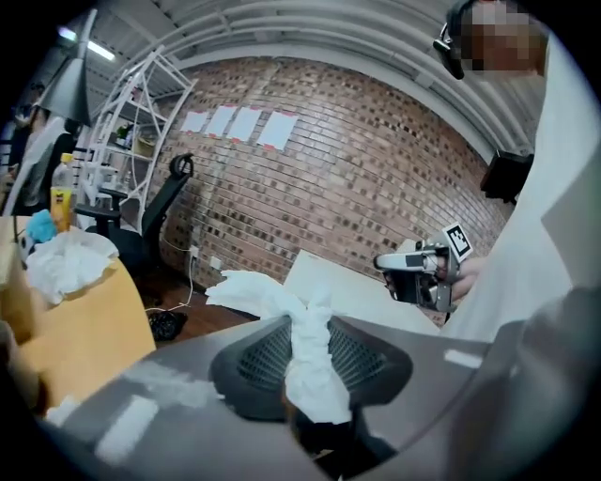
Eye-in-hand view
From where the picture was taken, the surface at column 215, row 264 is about 1067 millimetres away.
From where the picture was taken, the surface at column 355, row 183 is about 905 millimetres away.
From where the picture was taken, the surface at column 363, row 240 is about 965 millimetres away.
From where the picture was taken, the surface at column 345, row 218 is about 949 millimetres away.
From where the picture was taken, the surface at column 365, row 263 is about 990 millimetres away.
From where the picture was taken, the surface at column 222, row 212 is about 996 millimetres away.
